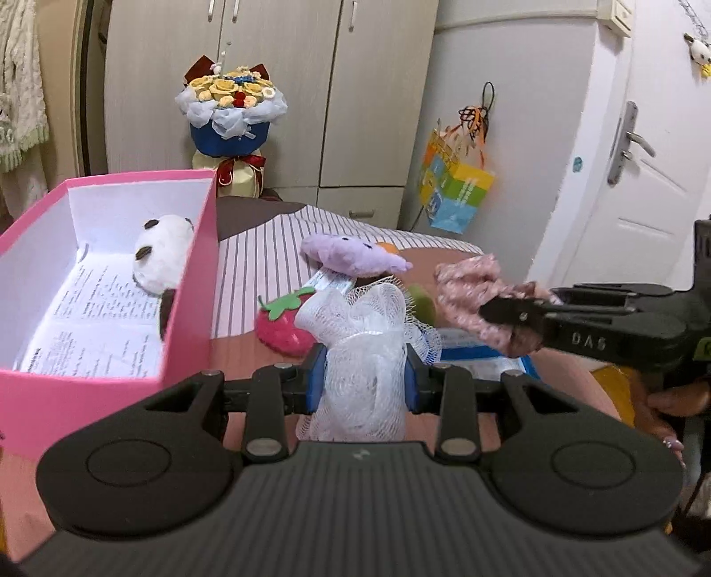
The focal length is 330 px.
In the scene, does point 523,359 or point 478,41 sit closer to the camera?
point 523,359

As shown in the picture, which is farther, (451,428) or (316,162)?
(316,162)

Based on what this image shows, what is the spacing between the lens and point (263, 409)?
76mm

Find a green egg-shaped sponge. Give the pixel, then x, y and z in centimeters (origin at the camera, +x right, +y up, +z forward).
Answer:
[422,302], at (6.3, -2.8, 32.2)

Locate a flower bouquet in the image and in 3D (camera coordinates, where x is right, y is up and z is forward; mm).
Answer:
(230, 107), at (-282, 367, 626)

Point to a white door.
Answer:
(645, 187)

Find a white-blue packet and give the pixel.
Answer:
(328, 282)

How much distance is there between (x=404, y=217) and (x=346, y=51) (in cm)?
70.8

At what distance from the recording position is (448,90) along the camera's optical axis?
0.976 m

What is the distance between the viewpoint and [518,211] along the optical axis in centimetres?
74.3

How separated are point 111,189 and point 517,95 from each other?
87.7cm

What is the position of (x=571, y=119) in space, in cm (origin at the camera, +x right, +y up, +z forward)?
(45.9, 33.3, 55.0)

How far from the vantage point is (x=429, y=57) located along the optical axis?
1053mm

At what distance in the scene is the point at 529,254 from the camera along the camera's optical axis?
2.371ft

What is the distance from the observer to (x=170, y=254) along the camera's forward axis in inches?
11.14

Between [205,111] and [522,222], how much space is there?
77.4 centimetres

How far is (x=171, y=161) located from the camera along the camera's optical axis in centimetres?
85.9

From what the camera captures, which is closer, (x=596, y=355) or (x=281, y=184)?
(x=596, y=355)

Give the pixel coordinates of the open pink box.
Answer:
[190, 284]

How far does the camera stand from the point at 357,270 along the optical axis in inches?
13.31

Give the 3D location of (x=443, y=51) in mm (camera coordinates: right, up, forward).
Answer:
(306, 801, 973)

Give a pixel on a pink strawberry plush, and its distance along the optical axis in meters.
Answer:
[279, 324], 0.268 meters

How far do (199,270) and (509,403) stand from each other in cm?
22.4
